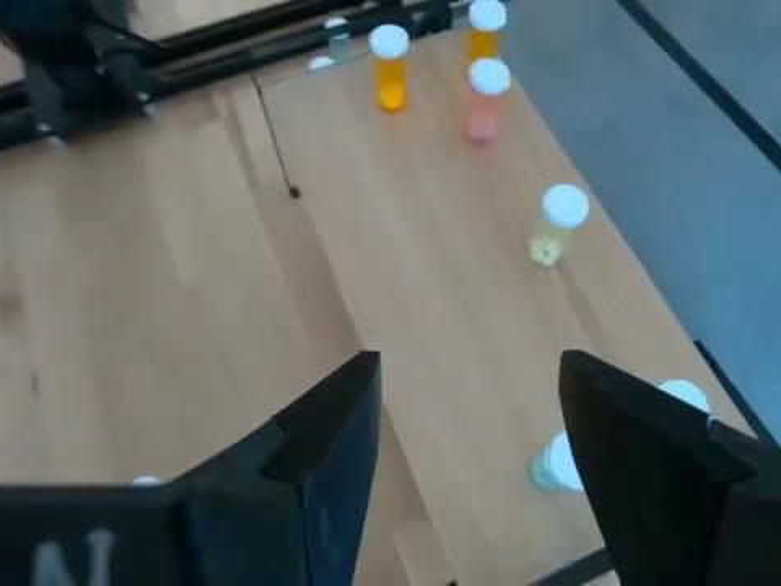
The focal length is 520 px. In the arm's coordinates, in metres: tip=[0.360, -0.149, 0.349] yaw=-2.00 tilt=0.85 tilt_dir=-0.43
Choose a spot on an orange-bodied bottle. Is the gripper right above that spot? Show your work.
Orange-bodied bottle: at (482, 38)
Where the gripper would land: (437, 494)
Offset right in the picture ≈ 0.037 m
Offset up in the picture ≈ 0.307 m
Picture right, in the arm's axes = (cos(yaw), sin(yaw)) = (cos(-2.00), sin(-2.00)) = (-0.416, -0.909)
Picture up, in the arm's axes = (-sin(yaw), cos(yaw)) = (0.909, -0.416)
Move = offset right · picture right + offset up · picture up = 0.037 · (-0.416, -0.909) + 0.307 · (0.909, -0.416) = (0.264, -0.161) m
Target = tip + move = (0.360, -0.149) + (0.264, -0.161) = (0.624, -0.310) m
Distance to move = √(0.264² + (-0.161)²) = 0.309 m
Lined up (within 0.02 m)? 0.309 ≥ 0.02, so no
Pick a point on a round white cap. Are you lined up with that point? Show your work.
Round white cap: at (567, 202)
Where the gripper would land: (437, 494)
Offset right in the picture ≈ 0.075 m
Offset up in the picture ≈ 0.150 m
Picture right, in the arm's axes = (cos(yaw), sin(yaw)) = (cos(-2.00), sin(-2.00)) = (-0.416, -0.909)
Picture up, in the arm's axes = (-sin(yaw), cos(yaw)) = (0.909, -0.416)
Move = offset right · picture right + offset up · picture up = 0.075 · (-0.416, -0.909) + 0.150 · (0.909, -0.416) = (0.105, -0.131) m
Target = tip + move = (0.360, -0.149) + (0.105, -0.131) = (0.465, -0.280) m
Distance to move = √(0.105² + (-0.131)²) = 0.168 m
Lined up (within 0.02 m)? 0.168 ≥ 0.02, so no
